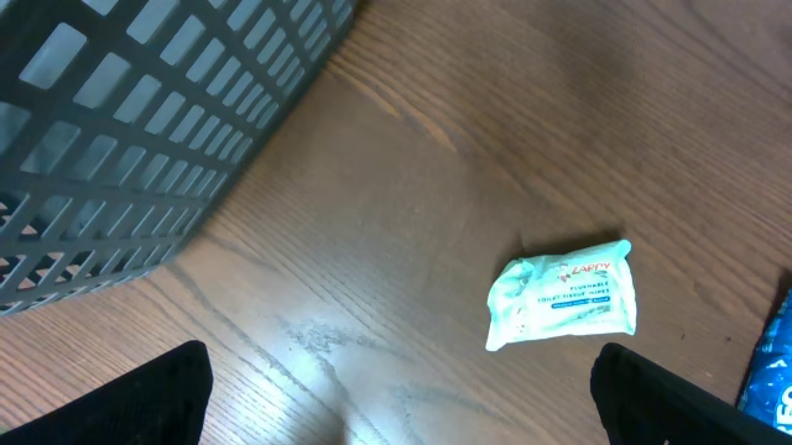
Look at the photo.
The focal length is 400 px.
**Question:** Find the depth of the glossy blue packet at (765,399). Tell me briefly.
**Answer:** Estimated at 34.2 cm.

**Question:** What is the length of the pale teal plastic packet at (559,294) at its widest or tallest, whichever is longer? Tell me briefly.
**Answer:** Maybe 12.0 cm.

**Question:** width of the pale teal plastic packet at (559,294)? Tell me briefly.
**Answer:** Close to 6.5 cm.

